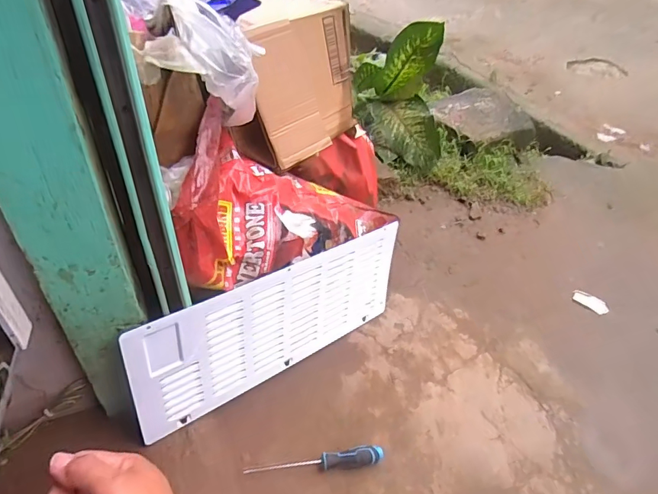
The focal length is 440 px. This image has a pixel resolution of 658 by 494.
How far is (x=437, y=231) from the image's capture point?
56.30 inches

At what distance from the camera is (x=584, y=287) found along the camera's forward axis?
4.042 feet

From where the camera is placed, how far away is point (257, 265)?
2.640ft

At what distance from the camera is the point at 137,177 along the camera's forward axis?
530mm

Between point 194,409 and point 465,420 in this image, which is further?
point 465,420

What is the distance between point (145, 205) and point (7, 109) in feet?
0.576

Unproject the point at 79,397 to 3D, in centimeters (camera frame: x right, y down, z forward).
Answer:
(-43.7, 26.4, 75.7)

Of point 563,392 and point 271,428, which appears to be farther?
point 563,392

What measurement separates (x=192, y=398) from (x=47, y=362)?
0.247 metres

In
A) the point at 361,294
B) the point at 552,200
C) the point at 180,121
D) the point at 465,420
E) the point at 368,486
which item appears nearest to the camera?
the point at 180,121

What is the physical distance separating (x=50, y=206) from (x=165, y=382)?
1.176 feet

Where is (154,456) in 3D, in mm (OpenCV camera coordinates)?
(-299, 360, 744)

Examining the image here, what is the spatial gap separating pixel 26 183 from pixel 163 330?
292 mm

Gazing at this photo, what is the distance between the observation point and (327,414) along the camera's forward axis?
2.882 ft

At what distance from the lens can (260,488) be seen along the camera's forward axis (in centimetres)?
75.4

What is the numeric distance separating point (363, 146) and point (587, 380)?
0.826 meters

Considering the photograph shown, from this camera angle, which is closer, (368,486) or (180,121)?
(180,121)

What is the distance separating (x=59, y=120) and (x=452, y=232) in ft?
3.909

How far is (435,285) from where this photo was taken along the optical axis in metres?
1.224

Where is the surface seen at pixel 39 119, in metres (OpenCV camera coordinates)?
(-0.300, -0.131, 0.447)

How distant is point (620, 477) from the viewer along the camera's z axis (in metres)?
0.868

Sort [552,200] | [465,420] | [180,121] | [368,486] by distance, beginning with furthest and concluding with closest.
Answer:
[552,200], [465,420], [368,486], [180,121]

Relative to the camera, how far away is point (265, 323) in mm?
834
